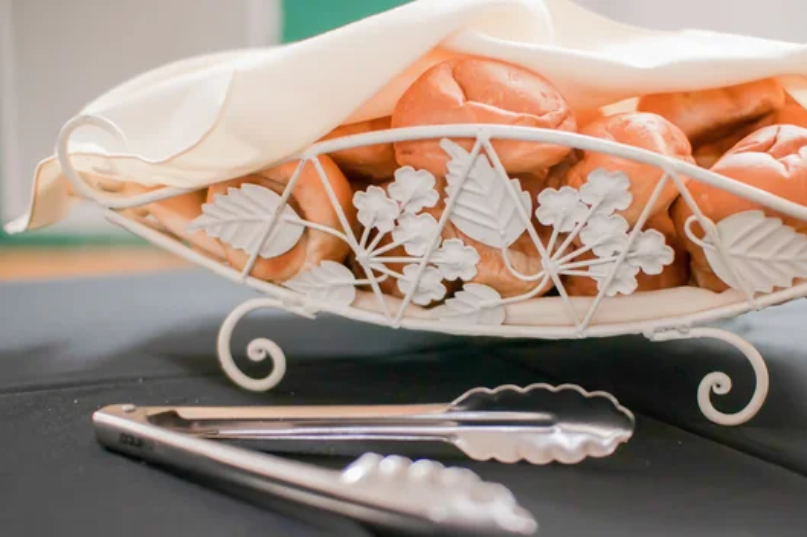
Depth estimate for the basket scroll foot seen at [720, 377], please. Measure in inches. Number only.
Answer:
23.1
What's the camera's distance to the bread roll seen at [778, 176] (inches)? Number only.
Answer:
21.9
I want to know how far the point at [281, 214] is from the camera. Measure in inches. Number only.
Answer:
24.1
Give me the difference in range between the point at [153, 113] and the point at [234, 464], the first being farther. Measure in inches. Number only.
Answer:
6.6
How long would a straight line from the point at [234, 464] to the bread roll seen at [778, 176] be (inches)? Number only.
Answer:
10.5
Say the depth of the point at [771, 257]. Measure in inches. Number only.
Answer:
22.3
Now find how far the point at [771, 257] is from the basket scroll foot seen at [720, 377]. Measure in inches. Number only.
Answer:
2.4
